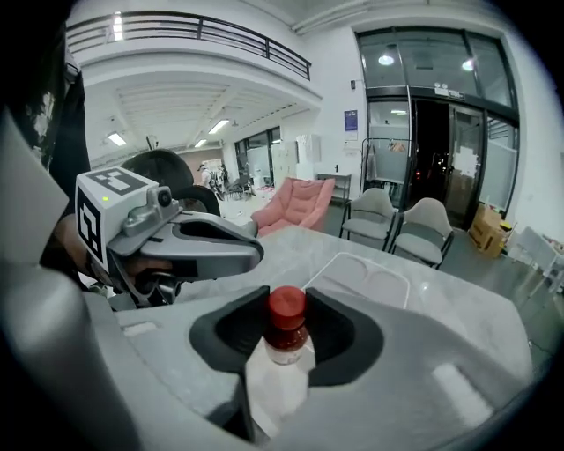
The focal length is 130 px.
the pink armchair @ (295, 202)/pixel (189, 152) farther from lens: Pixel (189, 152).
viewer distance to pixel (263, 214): 1.37 m.
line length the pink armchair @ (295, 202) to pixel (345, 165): 2.27 m.
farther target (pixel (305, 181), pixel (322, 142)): Pixel (322, 142).
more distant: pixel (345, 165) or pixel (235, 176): Pixel (235, 176).
